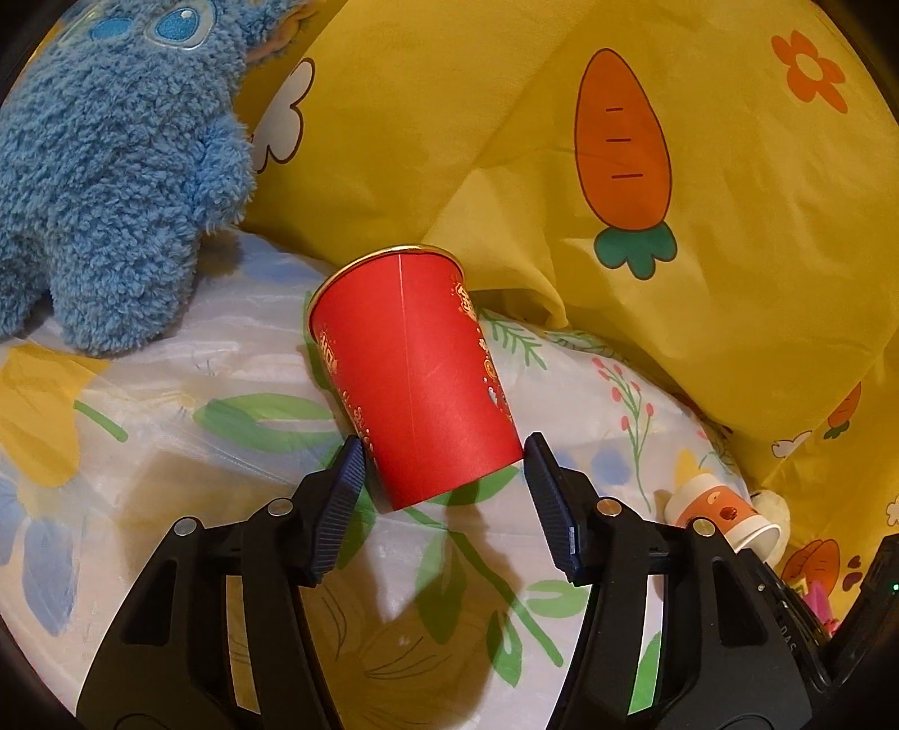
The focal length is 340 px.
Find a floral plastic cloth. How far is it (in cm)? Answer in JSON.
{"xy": [444, 617], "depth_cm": 10.2}
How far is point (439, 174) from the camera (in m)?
0.119
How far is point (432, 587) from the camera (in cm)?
10.9
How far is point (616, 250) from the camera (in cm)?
22.7
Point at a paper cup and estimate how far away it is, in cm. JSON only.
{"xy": [394, 328], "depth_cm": 10.8}
